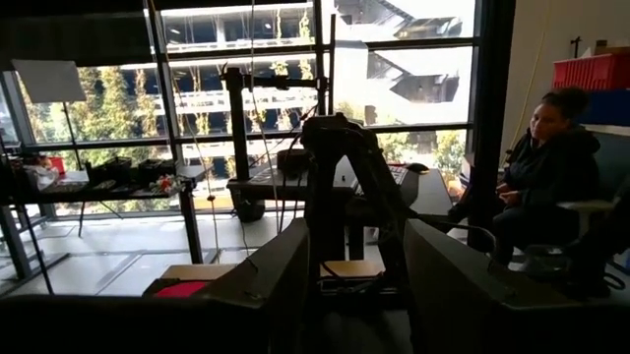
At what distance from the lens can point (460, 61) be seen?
10.259 feet

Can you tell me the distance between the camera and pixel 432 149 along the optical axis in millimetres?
3365

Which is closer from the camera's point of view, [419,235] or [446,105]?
[419,235]

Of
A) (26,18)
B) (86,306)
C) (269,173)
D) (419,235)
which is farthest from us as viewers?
(26,18)

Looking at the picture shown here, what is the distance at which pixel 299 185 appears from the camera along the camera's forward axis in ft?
3.326

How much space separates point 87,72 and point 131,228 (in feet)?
5.109

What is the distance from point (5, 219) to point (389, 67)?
3.375 m

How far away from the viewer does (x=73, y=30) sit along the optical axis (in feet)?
9.308

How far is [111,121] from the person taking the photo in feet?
10.291

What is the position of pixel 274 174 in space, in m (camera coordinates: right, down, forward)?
(-0.164, -0.021, 1.190)

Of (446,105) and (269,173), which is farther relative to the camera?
(446,105)

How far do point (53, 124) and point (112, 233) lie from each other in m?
1.230

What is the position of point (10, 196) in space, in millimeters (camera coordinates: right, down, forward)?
(-1800, 93, 1847)

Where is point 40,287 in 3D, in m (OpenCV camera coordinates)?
(-1.994, 0.773, 2.270)

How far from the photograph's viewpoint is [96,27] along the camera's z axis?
2837 millimetres

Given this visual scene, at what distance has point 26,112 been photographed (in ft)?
10.002

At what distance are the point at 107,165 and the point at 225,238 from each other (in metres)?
1.169

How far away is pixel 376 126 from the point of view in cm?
332.7

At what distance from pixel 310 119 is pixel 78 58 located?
11.042 ft

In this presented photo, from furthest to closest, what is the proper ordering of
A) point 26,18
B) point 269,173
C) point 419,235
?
point 26,18, point 269,173, point 419,235

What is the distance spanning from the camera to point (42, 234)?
10.196 feet

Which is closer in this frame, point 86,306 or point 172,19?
point 86,306

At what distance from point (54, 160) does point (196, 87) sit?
131.9 centimetres
